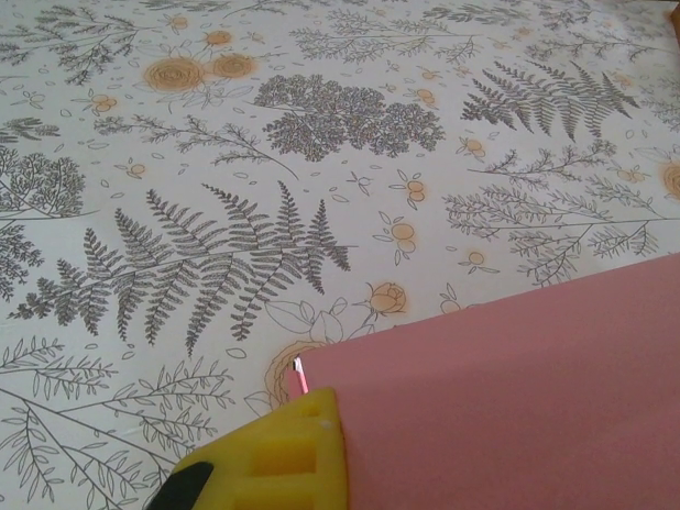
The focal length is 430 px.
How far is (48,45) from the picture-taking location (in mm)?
306

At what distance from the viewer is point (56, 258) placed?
211 millimetres

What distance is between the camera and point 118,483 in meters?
0.161

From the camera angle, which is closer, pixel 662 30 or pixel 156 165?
pixel 156 165

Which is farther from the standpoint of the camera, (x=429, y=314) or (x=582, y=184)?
(x=582, y=184)

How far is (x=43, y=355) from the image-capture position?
18.4cm

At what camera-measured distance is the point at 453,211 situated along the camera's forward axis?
0.834ft

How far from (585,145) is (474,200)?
11.2 centimetres

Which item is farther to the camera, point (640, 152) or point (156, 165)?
point (640, 152)

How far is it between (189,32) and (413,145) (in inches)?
7.88

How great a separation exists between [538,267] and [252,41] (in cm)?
26.8

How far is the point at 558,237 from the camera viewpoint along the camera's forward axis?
0.822 feet

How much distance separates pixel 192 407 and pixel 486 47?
35.8 cm

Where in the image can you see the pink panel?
[517,387]

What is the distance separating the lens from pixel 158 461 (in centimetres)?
16.6

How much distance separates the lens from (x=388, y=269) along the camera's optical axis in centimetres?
22.6

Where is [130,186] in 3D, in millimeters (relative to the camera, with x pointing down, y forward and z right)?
(-39, 241, -118)

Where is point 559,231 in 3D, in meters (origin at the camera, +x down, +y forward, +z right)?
(-0.014, 0.254, 0.132)
